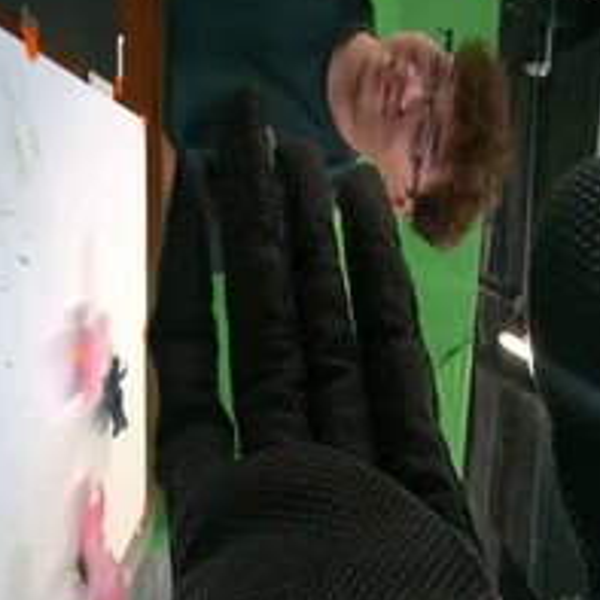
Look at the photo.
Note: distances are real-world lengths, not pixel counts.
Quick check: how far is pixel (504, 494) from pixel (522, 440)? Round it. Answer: They're about 0.3 metres apart.
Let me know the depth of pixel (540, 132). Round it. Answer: Pixel (540, 132) sits about 2.2 metres away.
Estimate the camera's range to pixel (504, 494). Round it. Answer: It's about 2.4 metres away.
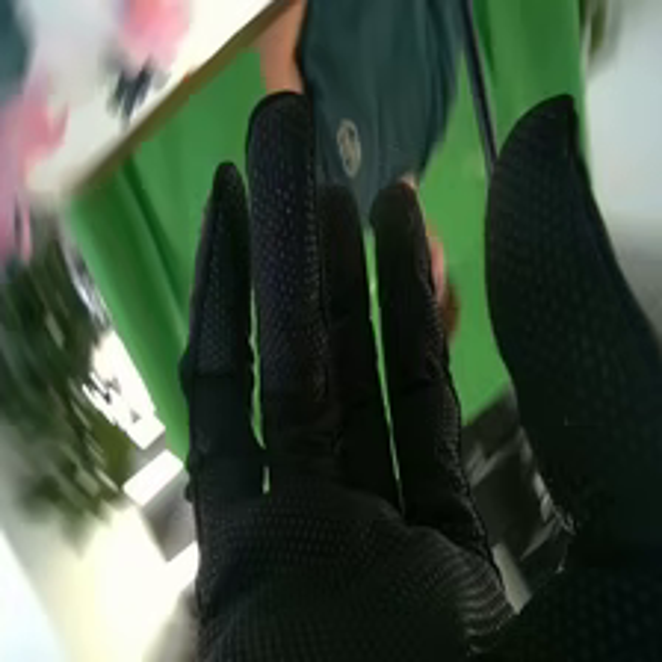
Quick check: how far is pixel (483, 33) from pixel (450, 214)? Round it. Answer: They're about 0.4 metres apart.
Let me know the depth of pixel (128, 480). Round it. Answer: Pixel (128, 480) sits about 2.4 metres away.
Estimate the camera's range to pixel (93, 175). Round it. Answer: It's about 0.4 metres away.
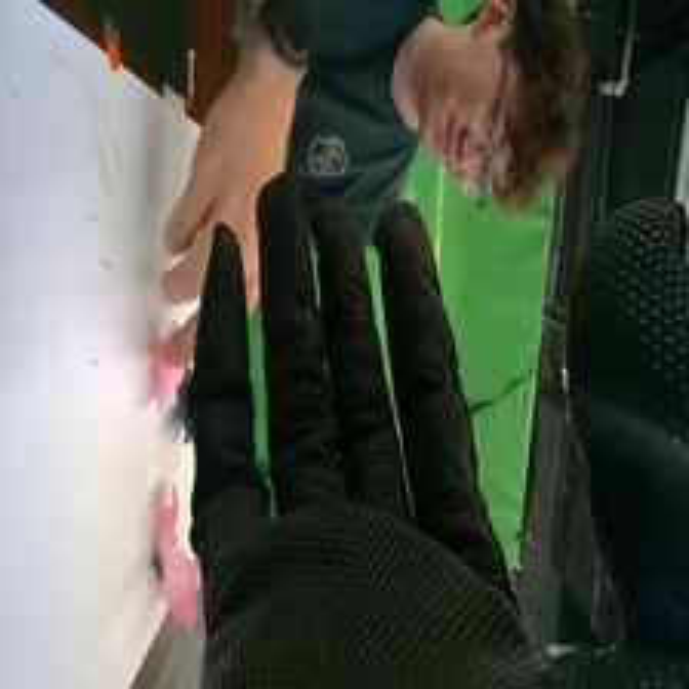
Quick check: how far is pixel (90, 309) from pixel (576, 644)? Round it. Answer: They're about 2.9 metres apart.
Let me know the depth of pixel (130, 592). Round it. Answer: Pixel (130, 592) sits about 0.3 metres away.
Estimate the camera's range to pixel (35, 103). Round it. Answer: It's about 0.2 metres away.
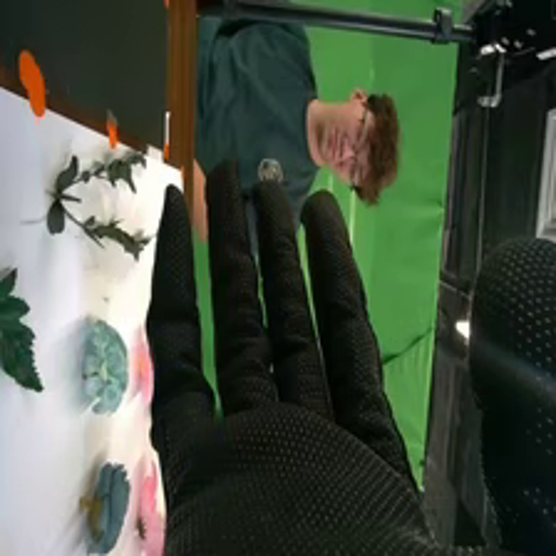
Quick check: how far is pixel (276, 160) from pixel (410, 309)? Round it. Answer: They're about 1.0 metres apart.
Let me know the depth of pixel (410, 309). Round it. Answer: Pixel (410, 309) sits about 1.5 metres away.
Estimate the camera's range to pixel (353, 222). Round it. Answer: It's about 1.5 metres away.
